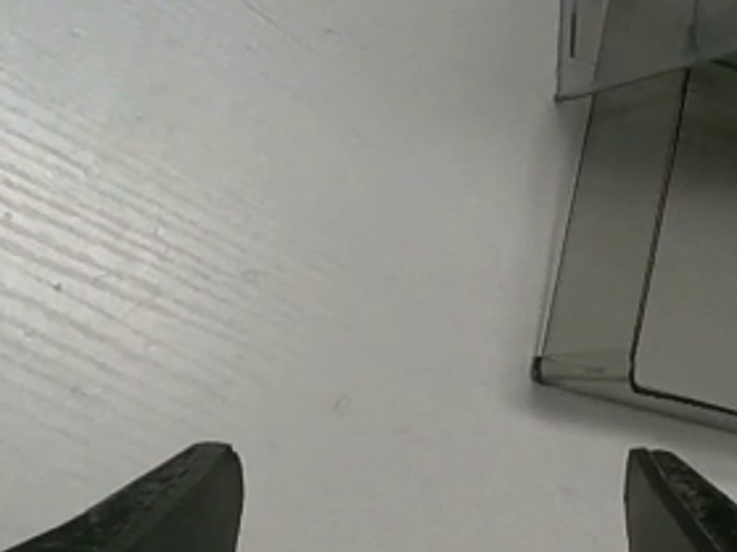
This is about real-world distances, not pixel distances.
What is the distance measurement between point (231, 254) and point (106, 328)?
0.141ft

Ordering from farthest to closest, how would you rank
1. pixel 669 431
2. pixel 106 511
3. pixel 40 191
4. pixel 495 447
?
pixel 669 431
pixel 495 447
pixel 40 191
pixel 106 511

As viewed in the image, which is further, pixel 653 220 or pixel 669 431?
pixel 669 431

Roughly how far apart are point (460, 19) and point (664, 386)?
0.542 ft

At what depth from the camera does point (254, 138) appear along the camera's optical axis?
31.9cm

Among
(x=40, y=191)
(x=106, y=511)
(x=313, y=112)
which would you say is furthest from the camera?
(x=313, y=112)

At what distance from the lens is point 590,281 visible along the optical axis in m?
0.360

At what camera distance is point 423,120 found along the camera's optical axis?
35.4 centimetres

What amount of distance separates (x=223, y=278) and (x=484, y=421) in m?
0.108

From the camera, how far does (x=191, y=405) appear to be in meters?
0.301

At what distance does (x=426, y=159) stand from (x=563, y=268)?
6.6 cm

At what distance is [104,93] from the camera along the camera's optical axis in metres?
0.295

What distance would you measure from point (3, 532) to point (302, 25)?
0.172 metres

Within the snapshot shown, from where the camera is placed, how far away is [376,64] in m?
0.345

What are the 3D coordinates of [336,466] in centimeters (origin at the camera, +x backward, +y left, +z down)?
(-32.5, 0.9, 6.0)

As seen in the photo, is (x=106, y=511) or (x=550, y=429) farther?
(x=550, y=429)

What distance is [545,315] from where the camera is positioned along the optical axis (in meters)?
0.378

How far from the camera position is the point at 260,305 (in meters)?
0.316

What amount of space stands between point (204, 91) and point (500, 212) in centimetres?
11.4

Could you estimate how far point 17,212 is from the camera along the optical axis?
0.280m

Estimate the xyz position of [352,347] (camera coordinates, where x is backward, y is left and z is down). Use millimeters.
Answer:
(-332, 4, 23)

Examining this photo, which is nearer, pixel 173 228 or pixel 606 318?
pixel 173 228

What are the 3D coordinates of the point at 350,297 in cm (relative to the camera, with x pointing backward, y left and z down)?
(-33.2, 0.5, 0.7)
